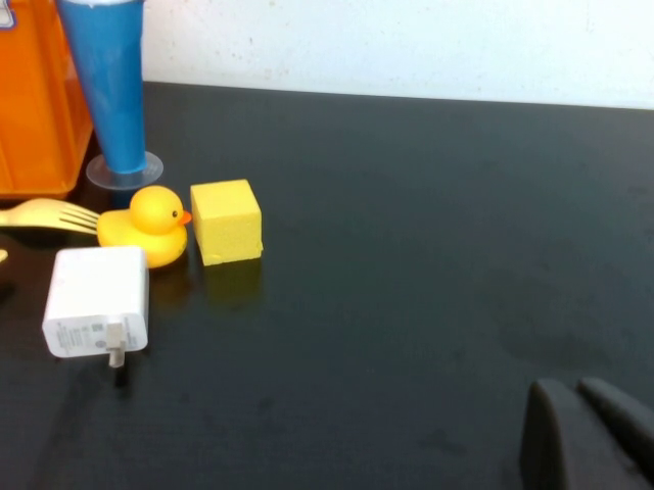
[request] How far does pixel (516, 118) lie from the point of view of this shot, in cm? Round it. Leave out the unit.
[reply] 58
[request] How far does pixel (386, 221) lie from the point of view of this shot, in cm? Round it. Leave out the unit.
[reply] 45
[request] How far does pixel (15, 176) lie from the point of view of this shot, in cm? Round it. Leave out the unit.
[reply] 43
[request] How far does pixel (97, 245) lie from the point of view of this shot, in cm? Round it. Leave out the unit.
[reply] 42
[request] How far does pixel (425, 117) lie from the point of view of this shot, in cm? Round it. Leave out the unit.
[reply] 57
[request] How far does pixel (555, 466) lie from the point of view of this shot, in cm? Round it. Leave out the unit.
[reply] 10
